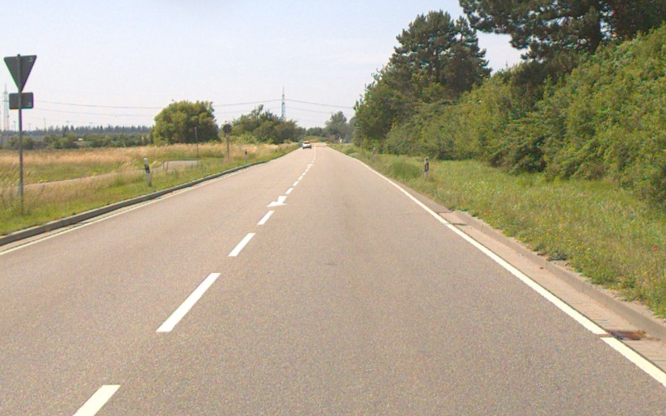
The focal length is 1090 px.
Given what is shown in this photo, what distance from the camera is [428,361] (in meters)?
7.86

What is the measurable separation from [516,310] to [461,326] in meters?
1.22

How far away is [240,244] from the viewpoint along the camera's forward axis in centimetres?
1691

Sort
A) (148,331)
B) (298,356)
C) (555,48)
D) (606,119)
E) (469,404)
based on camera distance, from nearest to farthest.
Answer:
(469,404)
(298,356)
(148,331)
(606,119)
(555,48)

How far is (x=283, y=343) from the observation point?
8484mm

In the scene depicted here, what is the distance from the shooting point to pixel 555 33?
4038 centimetres

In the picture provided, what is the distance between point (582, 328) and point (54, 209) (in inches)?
747

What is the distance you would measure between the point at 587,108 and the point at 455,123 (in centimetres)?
2920

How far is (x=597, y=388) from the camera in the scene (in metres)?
6.82

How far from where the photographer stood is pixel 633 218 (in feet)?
60.5

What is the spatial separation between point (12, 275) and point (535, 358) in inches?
328

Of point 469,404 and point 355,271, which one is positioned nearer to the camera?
point 469,404

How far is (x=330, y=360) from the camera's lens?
7.85m

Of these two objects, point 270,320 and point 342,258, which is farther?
point 342,258

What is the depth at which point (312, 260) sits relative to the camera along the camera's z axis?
573 inches

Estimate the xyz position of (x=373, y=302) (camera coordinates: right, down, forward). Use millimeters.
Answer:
(393, 874, 10664)

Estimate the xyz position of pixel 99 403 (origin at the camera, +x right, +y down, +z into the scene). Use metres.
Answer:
(-1.37, 1.10, 6.58)

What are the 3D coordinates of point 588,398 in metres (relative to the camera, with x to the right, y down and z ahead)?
(1.54, 1.09, 6.57)

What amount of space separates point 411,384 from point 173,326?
9.87ft

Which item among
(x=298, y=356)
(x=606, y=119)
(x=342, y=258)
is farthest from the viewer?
(x=606, y=119)

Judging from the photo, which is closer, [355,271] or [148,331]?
[148,331]

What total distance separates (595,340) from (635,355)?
556 mm

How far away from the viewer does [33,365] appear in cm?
799
